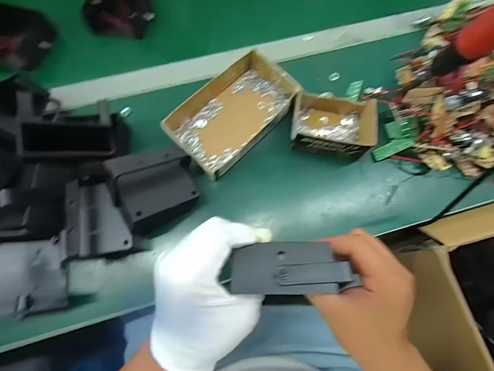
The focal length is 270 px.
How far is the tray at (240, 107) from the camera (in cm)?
38.4
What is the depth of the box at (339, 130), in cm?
37.7
